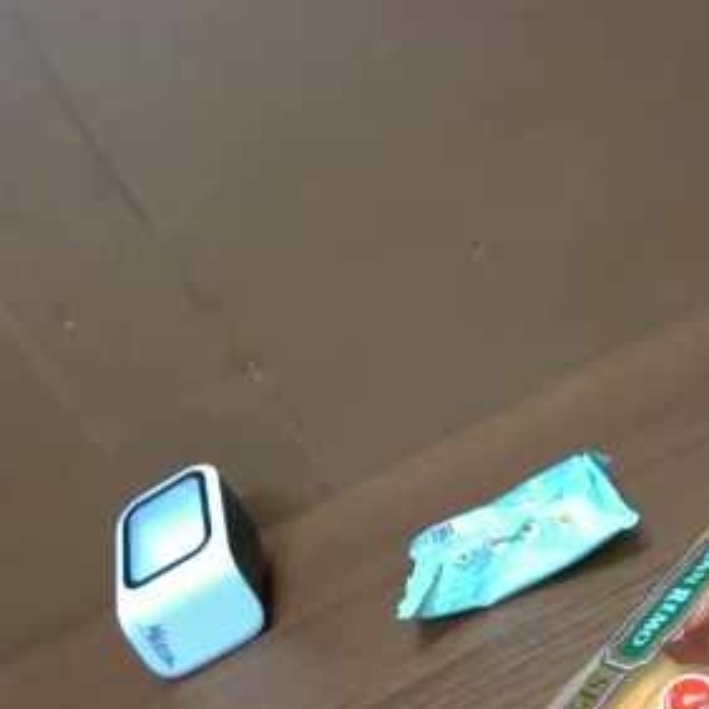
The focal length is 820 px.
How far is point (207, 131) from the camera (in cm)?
57.4
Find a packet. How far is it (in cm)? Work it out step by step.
Location: (486, 554)
Edge pixels: (406, 593), (615, 489)
Size in the image = √((615 − 406)² + (593 − 489)²) = 233 px
Actual size ≈ 12.5 cm
Distance = focal length × actual size / size in the image = 820 × 12.5 / 233 = 44.0 cm
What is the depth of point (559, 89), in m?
0.55
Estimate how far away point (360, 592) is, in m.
0.52
